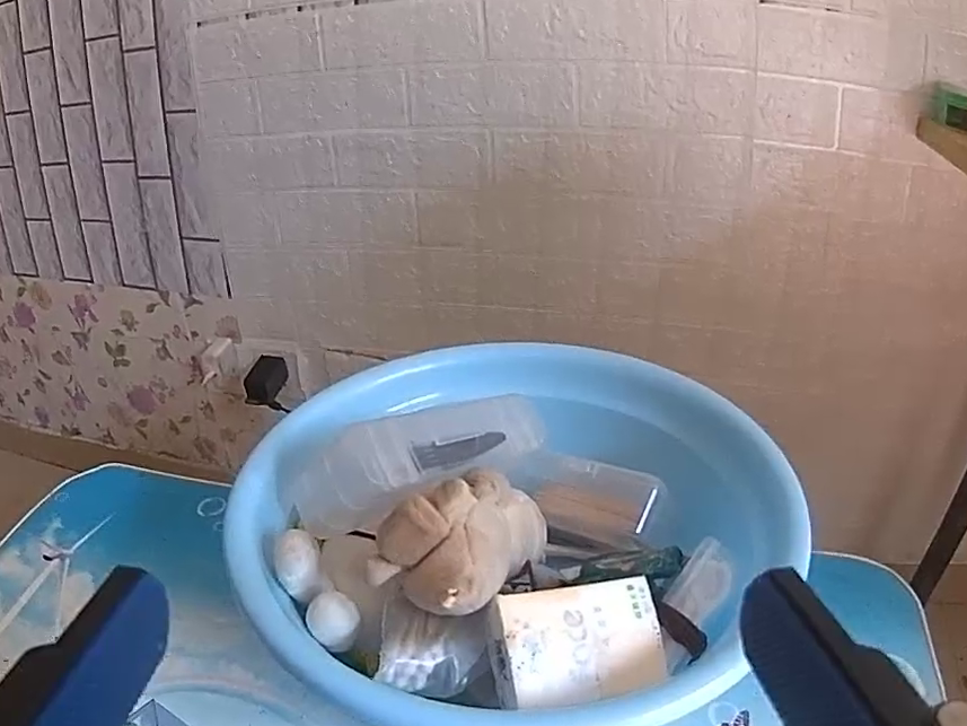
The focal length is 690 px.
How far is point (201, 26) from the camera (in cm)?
76.8
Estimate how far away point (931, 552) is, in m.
0.75
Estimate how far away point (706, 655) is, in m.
0.22
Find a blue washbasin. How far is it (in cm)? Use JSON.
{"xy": [616, 409], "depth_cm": 38.1}
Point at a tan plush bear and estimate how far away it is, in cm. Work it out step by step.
Location: (459, 536)
Opposite edges: (429, 489), (498, 591)
Apparent size = √((498 − 429)² + (591 − 489)²) = 123 px
Real size ≈ 4.4 cm
Distance from the camera = focal length × real size / apparent size = 690 × 4.4 / 123 = 24.7 cm
